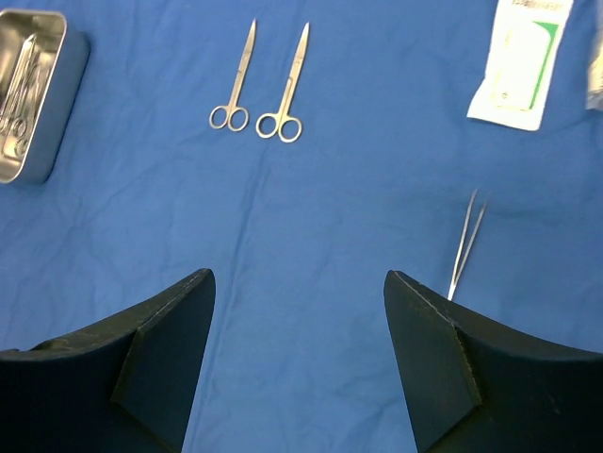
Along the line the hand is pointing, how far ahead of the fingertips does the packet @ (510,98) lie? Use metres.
0.22 metres ahead.

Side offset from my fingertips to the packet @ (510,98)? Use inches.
Best guess: 8 inches to the right.

